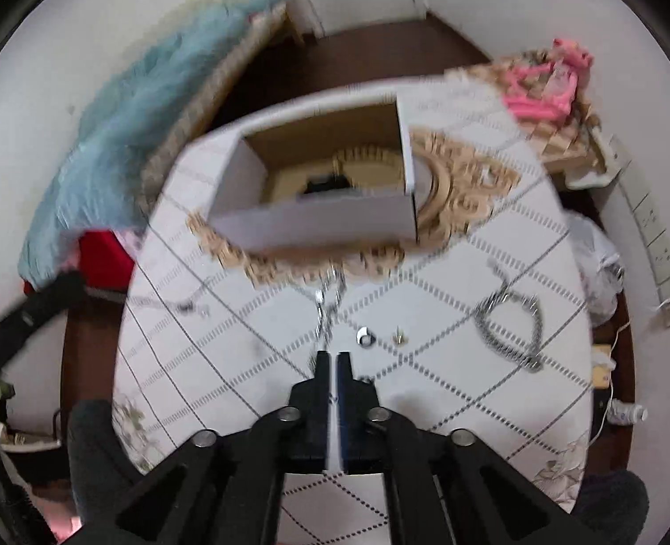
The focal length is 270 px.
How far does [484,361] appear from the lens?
174 millimetres

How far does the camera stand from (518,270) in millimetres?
190

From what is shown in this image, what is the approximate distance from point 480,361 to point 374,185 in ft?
0.621

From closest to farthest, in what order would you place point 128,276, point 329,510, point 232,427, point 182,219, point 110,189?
point 329,510, point 232,427, point 182,219, point 110,189, point 128,276

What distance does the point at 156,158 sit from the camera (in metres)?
0.522

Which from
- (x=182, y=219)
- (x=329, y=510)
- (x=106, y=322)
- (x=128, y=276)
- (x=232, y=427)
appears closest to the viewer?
(x=329, y=510)

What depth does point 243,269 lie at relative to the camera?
0.910ft

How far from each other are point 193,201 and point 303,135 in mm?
206

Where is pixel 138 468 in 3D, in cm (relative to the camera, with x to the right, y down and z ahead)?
(-26.4, 25.6, 22.0)

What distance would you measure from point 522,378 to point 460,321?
0.069 m

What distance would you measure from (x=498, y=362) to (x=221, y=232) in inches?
10.30

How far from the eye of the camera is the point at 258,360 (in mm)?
232

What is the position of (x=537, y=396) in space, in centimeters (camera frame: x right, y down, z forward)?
(15.4, 9.0, 14.8)

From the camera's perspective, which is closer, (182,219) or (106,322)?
(182,219)

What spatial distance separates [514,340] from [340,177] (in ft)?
0.664

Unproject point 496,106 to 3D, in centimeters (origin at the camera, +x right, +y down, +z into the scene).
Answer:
(21.1, -22.3, 26.3)

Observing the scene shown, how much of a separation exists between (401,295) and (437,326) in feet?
0.123

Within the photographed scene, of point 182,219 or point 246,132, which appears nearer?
point 246,132

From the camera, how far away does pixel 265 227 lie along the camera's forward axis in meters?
0.226

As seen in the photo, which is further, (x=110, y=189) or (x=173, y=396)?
(x=110, y=189)

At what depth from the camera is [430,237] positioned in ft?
0.740

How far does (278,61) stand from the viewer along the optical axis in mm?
1580

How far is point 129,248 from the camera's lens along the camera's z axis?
0.491 m
